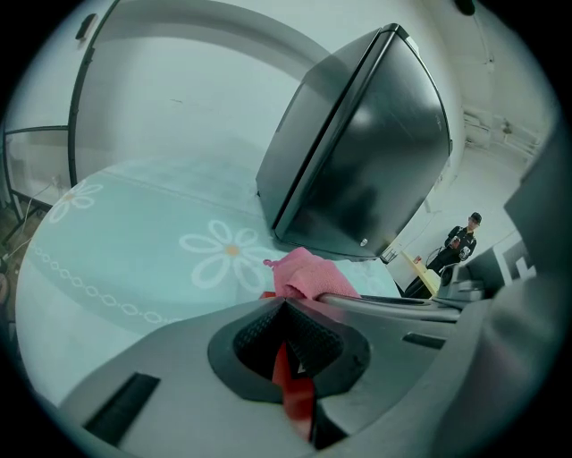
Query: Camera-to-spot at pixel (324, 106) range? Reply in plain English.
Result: Somewhere near 17 centimetres.
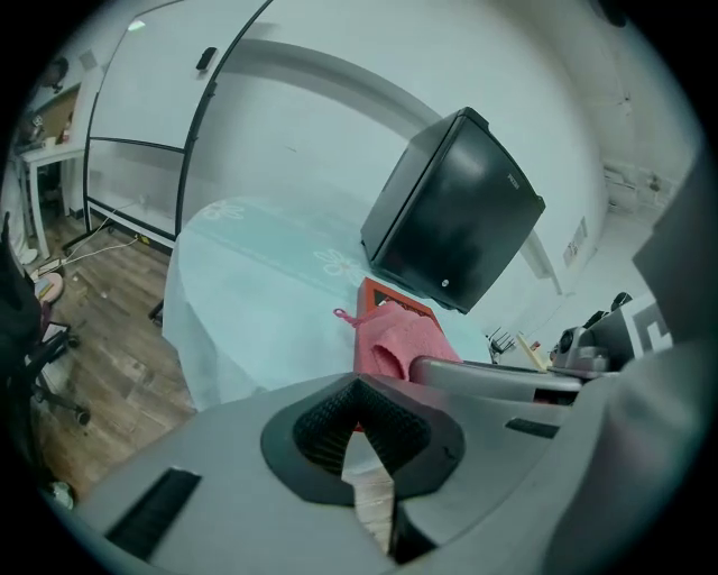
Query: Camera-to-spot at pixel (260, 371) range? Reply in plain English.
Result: Somewhere near 13 centimetres.
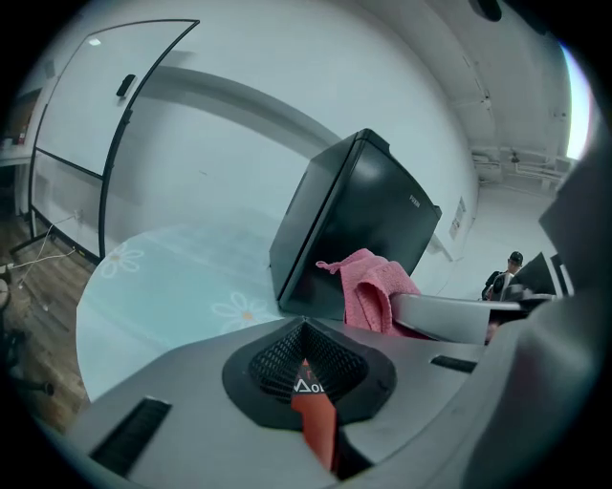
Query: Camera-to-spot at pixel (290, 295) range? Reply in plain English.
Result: Somewhere near 31 centimetres.
